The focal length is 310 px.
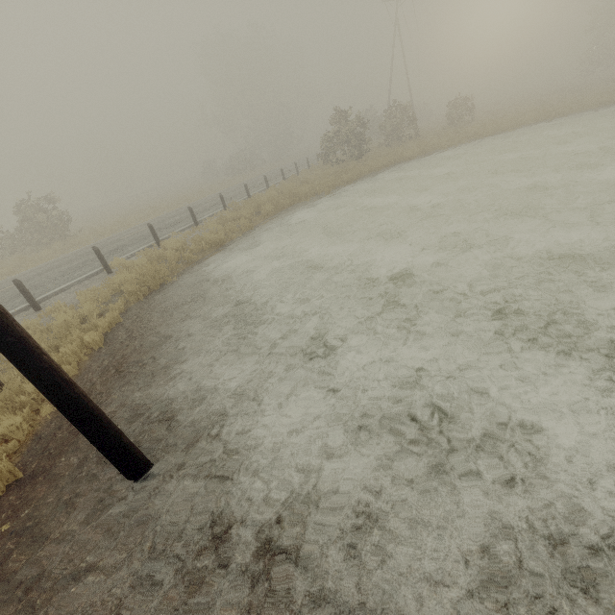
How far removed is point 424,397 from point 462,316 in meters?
1.88

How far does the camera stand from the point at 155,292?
9.06 meters

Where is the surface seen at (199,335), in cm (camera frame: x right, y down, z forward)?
(-219, 57, 623)

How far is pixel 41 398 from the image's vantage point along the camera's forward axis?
17.9 ft

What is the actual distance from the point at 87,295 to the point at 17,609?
7.87 meters

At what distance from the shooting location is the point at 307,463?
3320 millimetres

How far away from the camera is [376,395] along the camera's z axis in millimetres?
3938

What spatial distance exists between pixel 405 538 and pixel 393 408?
1.36 meters

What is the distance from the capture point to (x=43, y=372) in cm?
306

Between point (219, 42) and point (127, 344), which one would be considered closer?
point (127, 344)

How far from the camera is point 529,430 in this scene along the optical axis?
10.2 ft

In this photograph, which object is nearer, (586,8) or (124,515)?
(124,515)

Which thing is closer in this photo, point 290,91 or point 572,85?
point 572,85

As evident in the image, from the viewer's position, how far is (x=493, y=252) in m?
6.63

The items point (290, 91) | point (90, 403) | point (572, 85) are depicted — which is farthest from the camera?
point (290, 91)

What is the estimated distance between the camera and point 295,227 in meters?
12.1

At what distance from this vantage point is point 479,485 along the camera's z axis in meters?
2.78

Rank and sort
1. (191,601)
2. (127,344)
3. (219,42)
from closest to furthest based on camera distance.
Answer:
(191,601)
(127,344)
(219,42)

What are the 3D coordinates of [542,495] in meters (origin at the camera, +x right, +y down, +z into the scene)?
(2.00, 1.60, 2.61)

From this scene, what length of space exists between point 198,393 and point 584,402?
15.8 feet

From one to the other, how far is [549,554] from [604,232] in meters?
6.80

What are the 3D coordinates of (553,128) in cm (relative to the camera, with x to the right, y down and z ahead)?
(1435, -1044, 1791)
